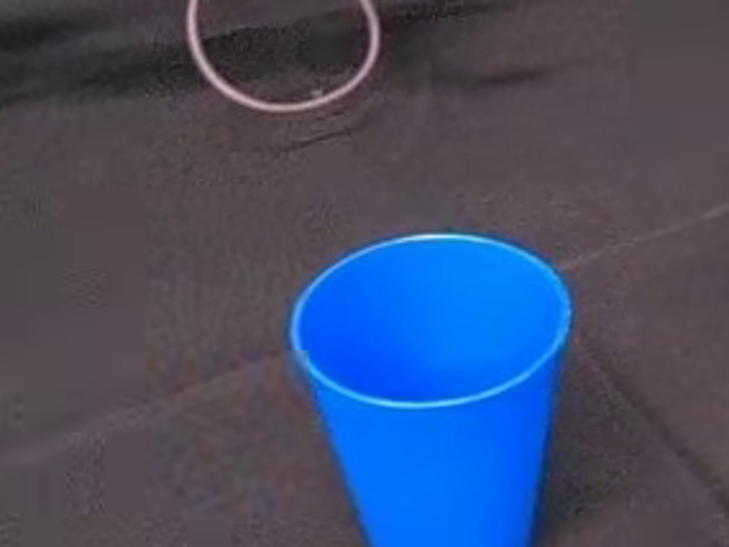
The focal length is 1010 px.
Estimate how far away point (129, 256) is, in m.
0.402
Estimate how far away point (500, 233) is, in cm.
40.2
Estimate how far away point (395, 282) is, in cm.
26.1
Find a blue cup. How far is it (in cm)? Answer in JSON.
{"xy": [431, 336], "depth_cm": 27.3}
